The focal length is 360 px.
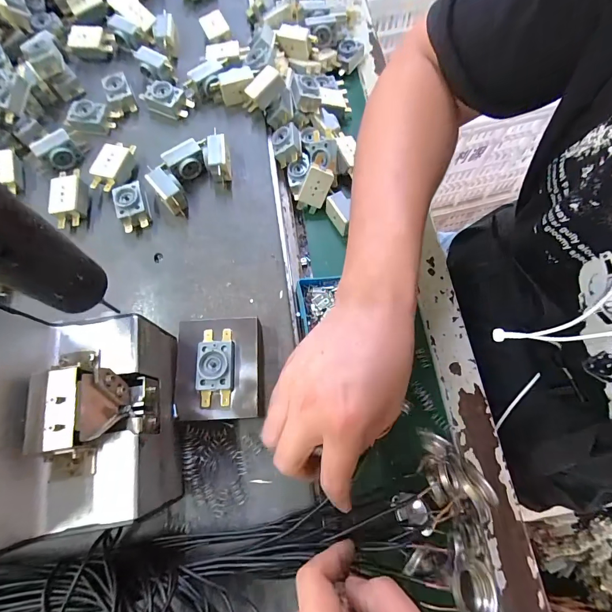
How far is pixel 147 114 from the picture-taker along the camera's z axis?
399 mm

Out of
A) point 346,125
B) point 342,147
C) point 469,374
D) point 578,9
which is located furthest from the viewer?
point 346,125

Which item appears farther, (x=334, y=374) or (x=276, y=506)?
(x=276, y=506)

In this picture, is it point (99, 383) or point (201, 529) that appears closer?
point (99, 383)

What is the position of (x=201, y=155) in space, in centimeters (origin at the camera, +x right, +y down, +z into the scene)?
(-10.4, -15.0, 35.5)

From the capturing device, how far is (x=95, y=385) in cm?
21.2

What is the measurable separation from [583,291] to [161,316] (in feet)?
1.128

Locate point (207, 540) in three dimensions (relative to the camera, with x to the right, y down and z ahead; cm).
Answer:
(-7.1, 16.9, 25.6)

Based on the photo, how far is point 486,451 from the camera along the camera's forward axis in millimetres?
314

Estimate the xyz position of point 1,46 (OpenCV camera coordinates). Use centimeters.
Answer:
(-33.3, -28.4, 39.0)

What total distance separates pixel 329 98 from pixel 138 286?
307mm

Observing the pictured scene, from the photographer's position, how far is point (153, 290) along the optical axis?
13.18 inches

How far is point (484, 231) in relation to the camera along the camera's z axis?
1.261 feet

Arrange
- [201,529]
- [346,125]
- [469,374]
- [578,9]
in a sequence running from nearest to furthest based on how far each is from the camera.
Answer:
1. [578,9]
2. [201,529]
3. [469,374]
4. [346,125]

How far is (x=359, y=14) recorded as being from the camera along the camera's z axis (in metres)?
0.481

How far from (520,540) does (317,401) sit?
23.4 centimetres

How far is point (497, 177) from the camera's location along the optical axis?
0.832 m

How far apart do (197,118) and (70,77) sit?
0.469 ft

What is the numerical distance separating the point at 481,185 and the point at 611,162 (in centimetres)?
71.4

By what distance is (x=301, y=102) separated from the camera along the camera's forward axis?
0.391 m

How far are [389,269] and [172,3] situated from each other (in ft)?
1.551

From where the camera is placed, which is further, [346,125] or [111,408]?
[346,125]

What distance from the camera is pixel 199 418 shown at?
27.3cm
